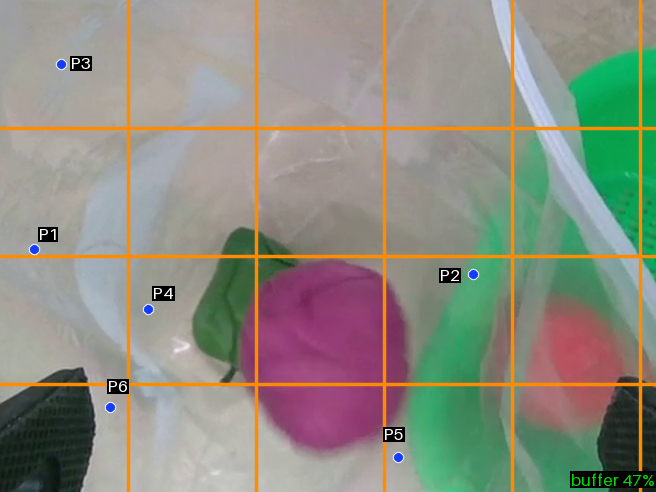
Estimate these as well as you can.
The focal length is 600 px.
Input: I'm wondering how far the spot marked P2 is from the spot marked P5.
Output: About 13.8 centimeters apart.
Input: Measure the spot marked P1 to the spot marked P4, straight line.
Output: 10.4 centimeters
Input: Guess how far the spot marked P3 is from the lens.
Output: Close to 48.0 centimeters.
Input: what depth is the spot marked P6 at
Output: 41.1 centimeters from the camera.
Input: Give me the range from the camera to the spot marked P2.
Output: Roughly 29.5 centimeters.
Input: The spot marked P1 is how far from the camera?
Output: 44.6 centimeters or so.
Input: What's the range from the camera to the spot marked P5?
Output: The spot marked P5 sits about 36.8 centimeters away.
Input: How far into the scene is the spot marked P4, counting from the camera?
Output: About 42.1 centimeters.
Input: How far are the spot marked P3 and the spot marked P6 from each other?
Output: Roughly 27.4 centimeters in a straight line.
